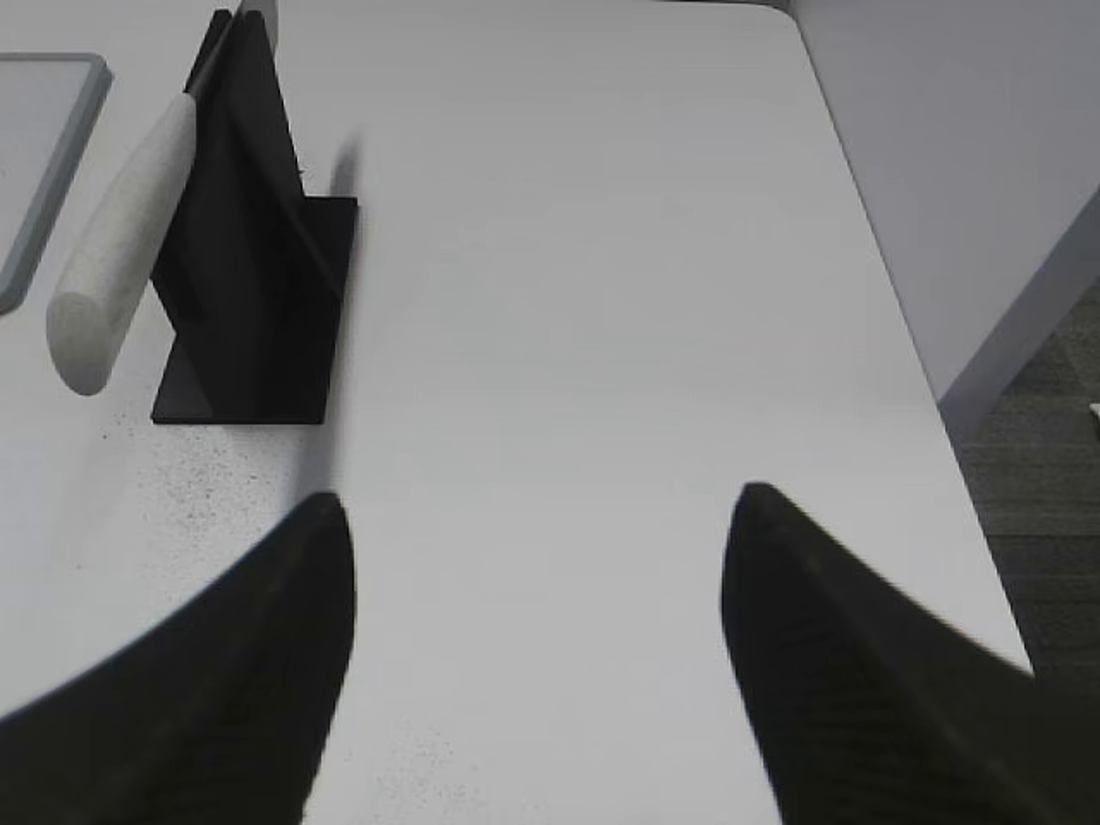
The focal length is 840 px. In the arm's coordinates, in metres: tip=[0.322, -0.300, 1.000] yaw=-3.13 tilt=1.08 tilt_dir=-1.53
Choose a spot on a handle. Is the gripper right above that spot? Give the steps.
Handle: at (100, 287)
Where the gripper would land: below the picture
Error right in the picture ≈ -0.133 m
Error up in the picture ≈ 0.124 m
Picture right, in the arm's axes = (cos(yaw), sin(yaw)) = (cos(-3.13), sin(-3.13)) = (-1.000, -0.012)
Picture up, in the arm's axes = (-sin(yaw), cos(yaw)) = (0.012, -1.000)
Move = error right × picture right + error up × picture up = -0.133 × (-1.000, -0.012) + 0.124 × (0.012, -1.000) = (0.134, -0.122) m
Goal = tip + move = (0.322, -0.300) + (0.134, -0.122) = (0.456, -0.422) m
Distance to move = √(0.134² + (-0.122)²) = 0.181 m
Lined up (within 0.02 m)? 0.181 ≥ 0.02, so no
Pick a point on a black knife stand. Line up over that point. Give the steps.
Black knife stand: at (250, 274)
Where the gripper would land: below the picture
Error right in the picture ≈ -0.135 m
Error up in the picture ≈ 0.218 m
Picture right, in the arm's axes = (cos(yaw), sin(yaw)) = (cos(-3.13), sin(-3.13)) = (-1.000, -0.012)
Picture up, in the arm's axes = (-sin(yaw), cos(yaw)) = (0.012, -1.000)
Move = error right × picture right + error up × picture up = -0.135 × (-1.000, -0.012) + 0.218 × (0.012, -1.000) = (0.138, -0.216) m
Goal = tip + move = (0.322, -0.300) + (0.138, -0.216) = (0.460, -0.516) m
Distance to move = √(0.138² + (-0.216)²) = 0.256 m
Lined up before moving (within 0.02 m)? 0.256 ≥ 0.02, so no
